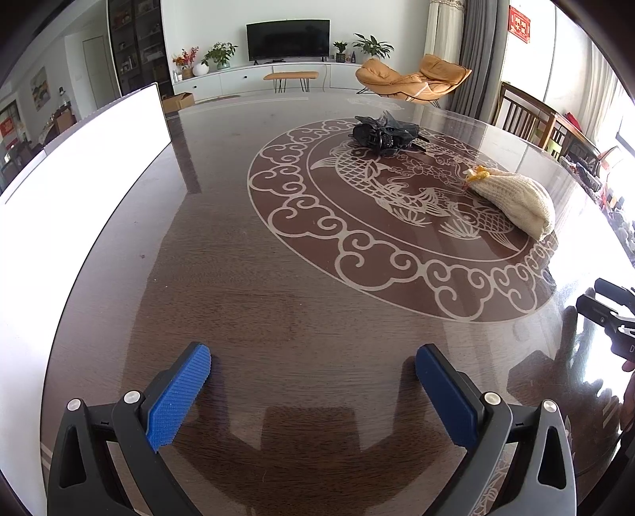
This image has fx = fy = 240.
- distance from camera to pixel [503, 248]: 16 cm
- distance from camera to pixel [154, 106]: 22 cm
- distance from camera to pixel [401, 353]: 12 cm
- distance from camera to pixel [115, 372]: 10 cm
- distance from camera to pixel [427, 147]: 27 cm
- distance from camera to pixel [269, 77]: 167 cm
